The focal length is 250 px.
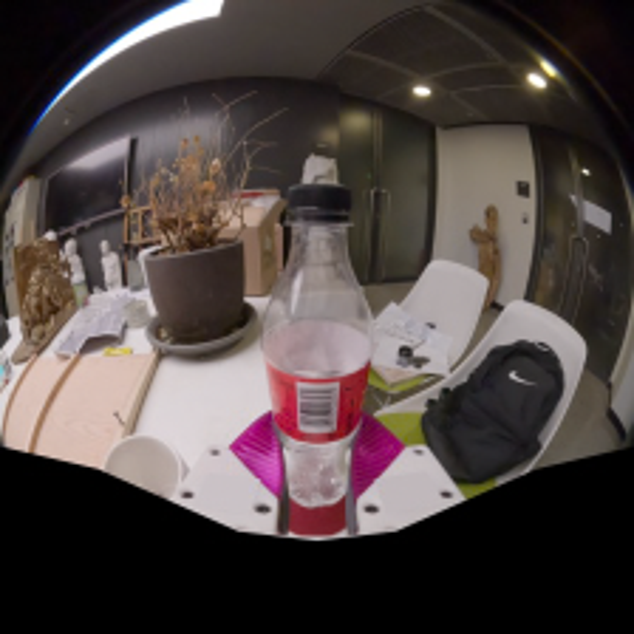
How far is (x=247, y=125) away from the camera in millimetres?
1899

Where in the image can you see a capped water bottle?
(318,341)

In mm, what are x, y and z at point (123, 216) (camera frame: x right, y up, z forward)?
(-2015, 1022, 1762)

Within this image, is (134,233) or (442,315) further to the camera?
(134,233)

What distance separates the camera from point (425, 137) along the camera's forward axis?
2732 mm

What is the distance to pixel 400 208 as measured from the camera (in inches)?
120.50

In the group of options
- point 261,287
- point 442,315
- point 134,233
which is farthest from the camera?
point 134,233

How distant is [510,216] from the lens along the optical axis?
2.155 metres

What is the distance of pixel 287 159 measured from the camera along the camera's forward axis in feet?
7.341

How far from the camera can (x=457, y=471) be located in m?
0.435

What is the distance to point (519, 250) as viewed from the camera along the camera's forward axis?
85.51 inches

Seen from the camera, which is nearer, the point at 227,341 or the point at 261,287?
the point at 227,341

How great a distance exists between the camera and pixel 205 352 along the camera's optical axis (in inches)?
17.30

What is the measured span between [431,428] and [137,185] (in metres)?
2.894

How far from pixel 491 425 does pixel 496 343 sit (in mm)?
297

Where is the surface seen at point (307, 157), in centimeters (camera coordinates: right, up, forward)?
(-12.5, 172.8, 229.4)

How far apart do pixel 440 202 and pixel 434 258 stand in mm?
940

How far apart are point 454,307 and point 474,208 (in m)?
2.745
